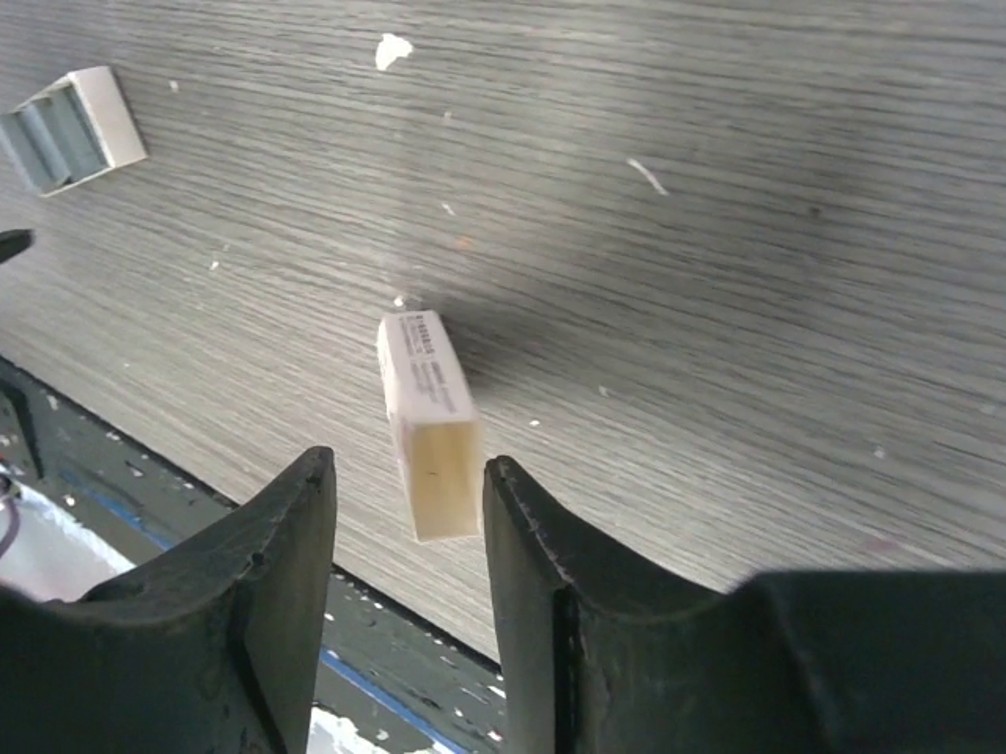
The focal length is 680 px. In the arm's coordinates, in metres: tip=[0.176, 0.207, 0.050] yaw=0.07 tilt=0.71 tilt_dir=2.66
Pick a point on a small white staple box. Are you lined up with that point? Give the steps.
Small white staple box: at (426, 393)
Spot straight below the gripper: (502, 389)
Offset right in the image ≈ -0.001 m
Offset up in the image ≈ 0.014 m
Image right, in the arm's axes = (cos(yaw), sin(yaw)) = (cos(0.07), sin(0.07)) = (0.998, 0.070)
Image up, in the arm's axes = (-sin(yaw), cos(yaw)) = (-0.070, 0.998)
Move = offset right × image right + offset up × image up = -0.001 × (0.998, 0.070) + 0.014 × (-0.070, 0.998) = (-0.002, 0.014) m
Target = tip + move = (0.176, 0.207) + (-0.002, 0.014) = (0.174, 0.221) m
Length of the move = √((-0.002)² + 0.014²) = 0.014 m
Lined up (within 0.02 m)? 0.014 < 0.02, so yes
